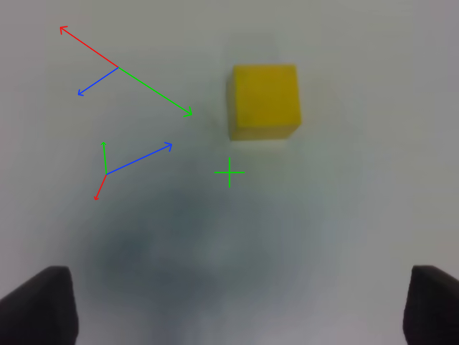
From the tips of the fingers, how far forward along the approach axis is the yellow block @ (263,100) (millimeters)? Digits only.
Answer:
144
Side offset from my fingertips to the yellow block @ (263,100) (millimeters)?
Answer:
15 to the right
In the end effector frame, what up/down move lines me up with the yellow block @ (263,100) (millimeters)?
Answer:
18 up
